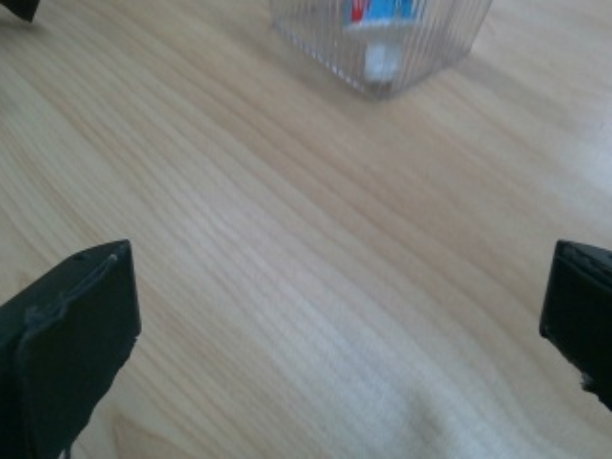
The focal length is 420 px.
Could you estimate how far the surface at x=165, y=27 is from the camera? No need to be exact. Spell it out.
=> ten inches
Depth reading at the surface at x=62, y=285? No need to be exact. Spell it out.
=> three inches
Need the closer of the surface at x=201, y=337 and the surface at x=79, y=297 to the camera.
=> the surface at x=79, y=297
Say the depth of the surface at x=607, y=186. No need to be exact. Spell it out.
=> eight inches
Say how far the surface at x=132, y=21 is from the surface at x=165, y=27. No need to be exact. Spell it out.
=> one inch
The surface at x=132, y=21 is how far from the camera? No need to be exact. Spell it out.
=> ten inches
